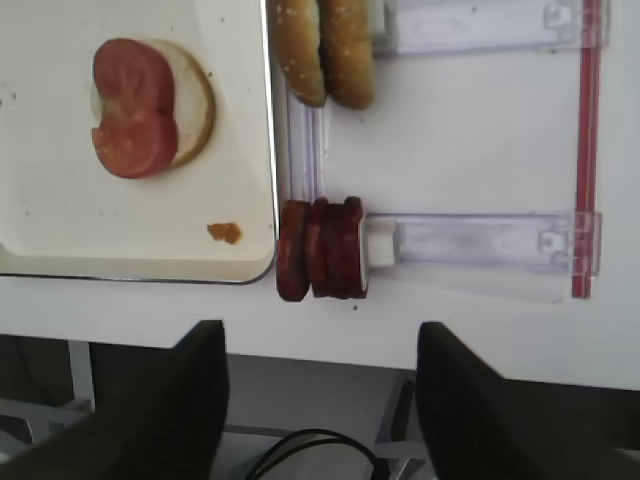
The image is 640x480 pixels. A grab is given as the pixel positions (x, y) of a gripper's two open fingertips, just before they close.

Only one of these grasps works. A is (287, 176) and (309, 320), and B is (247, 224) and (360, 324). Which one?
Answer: A

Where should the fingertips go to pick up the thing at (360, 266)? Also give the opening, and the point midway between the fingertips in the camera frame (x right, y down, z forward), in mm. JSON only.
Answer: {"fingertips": [[275, 189], [390, 294]], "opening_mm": 90, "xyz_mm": [6, 10, 283]}

